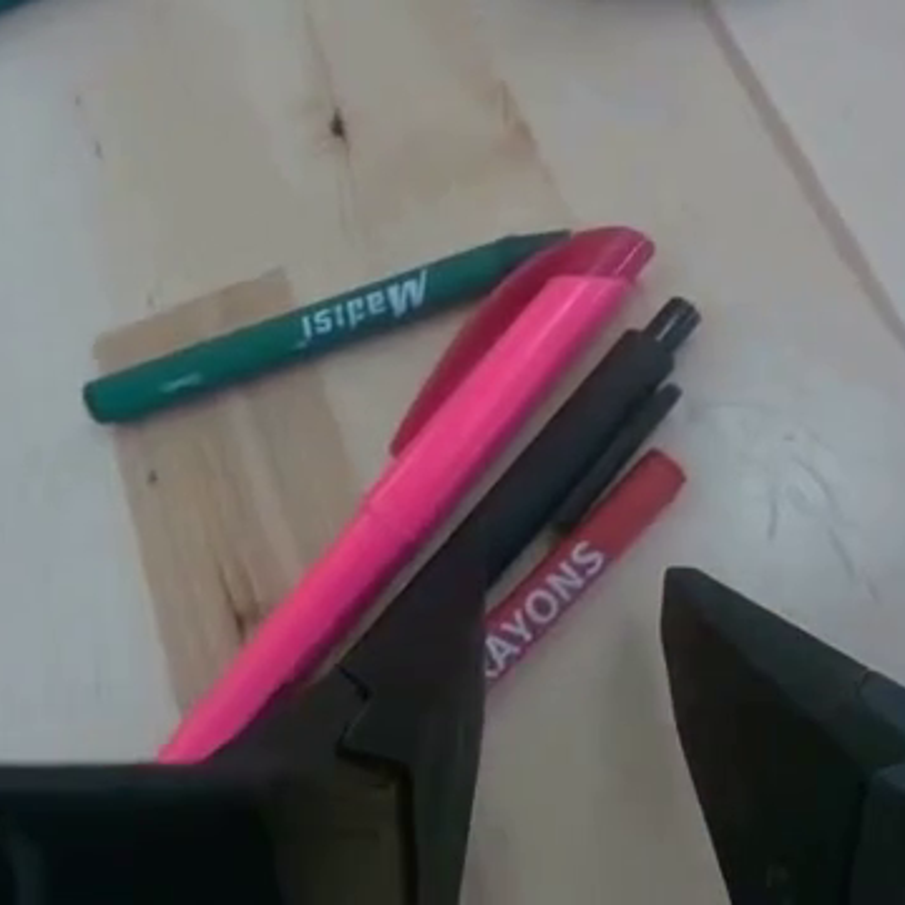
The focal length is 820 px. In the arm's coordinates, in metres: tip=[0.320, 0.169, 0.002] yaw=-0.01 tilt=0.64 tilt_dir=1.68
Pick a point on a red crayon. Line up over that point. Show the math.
Red crayon: at (576, 584)
Going straight down, the gripper lands at: (576, 606)
Offset right in the image ≈ 0.000 m
Offset up in the image ≈ 0.003 m
Image right, in the arm's axes = (cos(yaw), sin(yaw)) = (cos(-0.01), sin(-0.01)) = (1.000, -0.010)
Image up, in the arm's axes = (-sin(yaw), cos(yaw)) = (0.010, 1.000)
Move = offset right × image right + offset up × image up = 0.000 × (1.000, -0.010) + 0.003 × (0.010, 1.000) = (0.000, 0.003) m
Target = tip + move = (0.320, 0.169) + (0.000, 0.003) = (0.320, 0.172) m
Length of the move = √(0.000² + 0.003²) = 0.003 m
Lined up to begin with (within 0.02 m)? 0.003 < 0.02, so yes
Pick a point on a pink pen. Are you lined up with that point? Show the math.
Pink pen: at (421, 478)
Going straight down, the gripper lands at: (576, 606)
Offset right in the image ≈ -0.024 m
Offset up in the image ≈ 0.019 m
Image right, in the arm's axes = (cos(yaw), sin(yaw)) = (cos(-0.01), sin(-0.01)) = (1.000, -0.010)
Image up, in the arm's axes = (-sin(yaw), cos(yaw)) = (0.010, 1.000)
Move = offset right × image right + offset up × image up = -0.024 × (1.000, -0.010) + 0.019 × (0.010, 1.000) = (-0.024, 0.019) m
Target = tip + move = (0.320, 0.169) + (-0.024, 0.019) = (0.296, 0.188) m
Length of the move = √((-0.024)² + 0.019²) = 0.031 m
Lined up (within 0.02 m)? 0.031 ≥ 0.02, so no
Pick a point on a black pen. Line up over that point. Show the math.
Black pen: at (576, 451)
Going straight down, the gripper lands at: (576, 606)
Offset right in the image ≈ 0.001 m
Offset up in the image ≈ 0.024 m
Image right, in the arm's axes = (cos(yaw), sin(yaw)) = (cos(-0.01), sin(-0.01)) = (1.000, -0.010)
Image up, in the arm's axes = (-sin(yaw), cos(yaw)) = (0.010, 1.000)
Move = offset right × image right + offset up × image up = 0.001 × (1.000, -0.010) + 0.024 × (0.010, 1.000) = (0.001, 0.024) m
Target = tip + move = (0.320, 0.169) + (0.001, 0.024) = (0.321, 0.193) m
Length of the move = √(0.001² + 0.024²) = 0.024 m
Lined up to begin with (within 0.02 m)? 0.024 ≥ 0.02, so no
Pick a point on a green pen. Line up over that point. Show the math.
Green pen: at (320, 328)
Going straight down, the gripper lands at: (576, 606)
Offset right in the image ≈ -0.042 m
Offset up in the image ≈ 0.047 m
Image right, in the arm's axes = (cos(yaw), sin(yaw)) = (cos(-0.01), sin(-0.01)) = (1.000, -0.010)
Image up, in the arm's axes = (-sin(yaw), cos(yaw)) = (0.010, 1.000)
Move = offset right × image right + offset up × image up = -0.042 × (1.000, -0.010) + 0.047 × (0.010, 1.000) = (-0.042, 0.047) m
Target = tip + move = (0.320, 0.169) + (-0.042, 0.047) = (0.278, 0.216) m
Length of the move = √((-0.042)² + 0.047²) = 0.063 m
Lined up to begin with (within 0.02 m)? 0.063 ≥ 0.02, so no
